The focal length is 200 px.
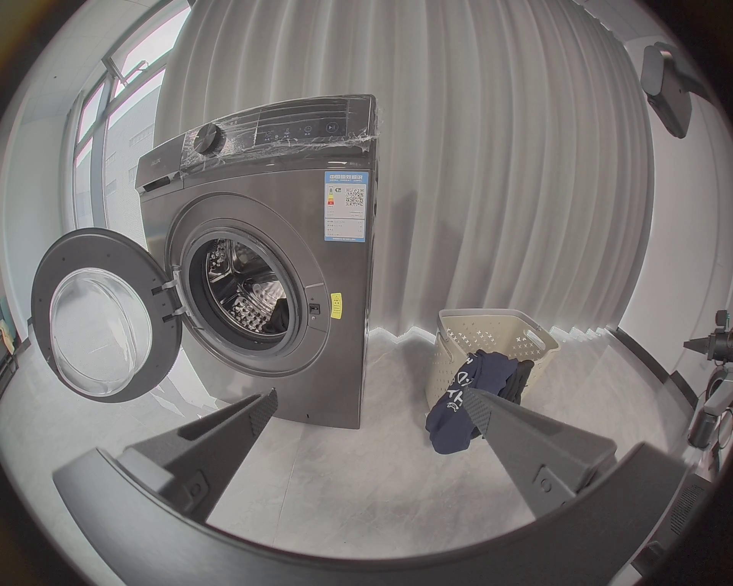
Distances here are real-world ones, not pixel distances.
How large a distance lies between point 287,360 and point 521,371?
0.599 metres

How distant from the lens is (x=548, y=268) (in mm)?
827

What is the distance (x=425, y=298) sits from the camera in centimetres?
101.9

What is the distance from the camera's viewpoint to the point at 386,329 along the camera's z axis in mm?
1076

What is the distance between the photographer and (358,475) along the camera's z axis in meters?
0.437

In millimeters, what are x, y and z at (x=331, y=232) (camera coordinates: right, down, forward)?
(-55, -96, 307)

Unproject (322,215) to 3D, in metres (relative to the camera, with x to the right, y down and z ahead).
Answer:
(-0.069, -0.122, 0.296)

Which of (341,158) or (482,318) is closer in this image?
(341,158)

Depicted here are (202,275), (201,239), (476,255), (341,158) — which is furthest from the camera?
(476,255)

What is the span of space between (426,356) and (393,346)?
0.572ft

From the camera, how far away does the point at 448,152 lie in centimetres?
70.5

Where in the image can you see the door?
(99,313)

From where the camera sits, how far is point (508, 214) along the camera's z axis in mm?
737

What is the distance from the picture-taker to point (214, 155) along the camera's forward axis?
0.810 feet

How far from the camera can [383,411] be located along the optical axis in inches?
25.37

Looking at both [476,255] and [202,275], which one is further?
[476,255]

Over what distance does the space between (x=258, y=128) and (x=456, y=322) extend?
727mm

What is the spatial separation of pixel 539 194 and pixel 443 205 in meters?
0.489
